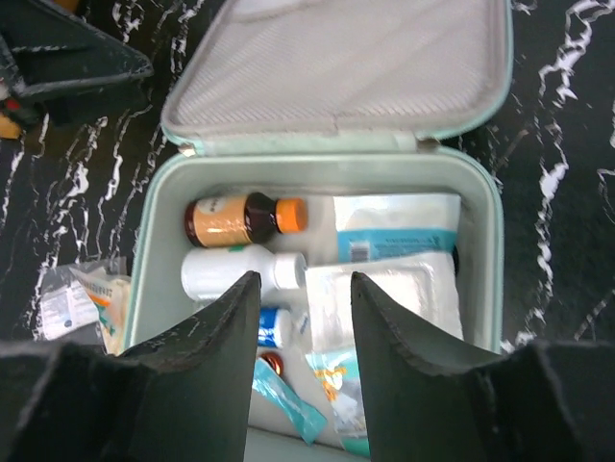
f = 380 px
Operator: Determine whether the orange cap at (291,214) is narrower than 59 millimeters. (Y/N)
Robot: Y.
